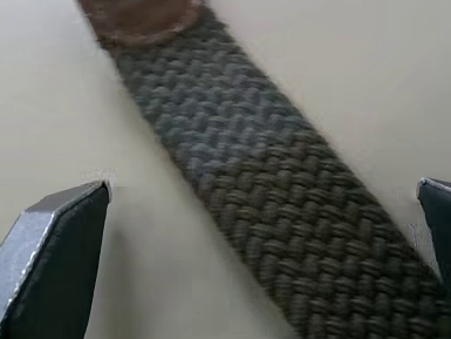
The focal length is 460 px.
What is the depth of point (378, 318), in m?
0.08
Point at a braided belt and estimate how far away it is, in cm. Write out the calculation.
Position in the image: (265, 192)
Edges: (225, 236), (334, 153)
Span in the image = √((334 - 225)² + (236 - 153)²) = 137 px
True span ≈ 3.0 cm
Depth = focal length · true span / span in the image = 460 · 3.0 / 137 = 10.1 cm
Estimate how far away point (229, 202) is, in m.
0.09
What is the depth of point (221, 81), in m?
0.11
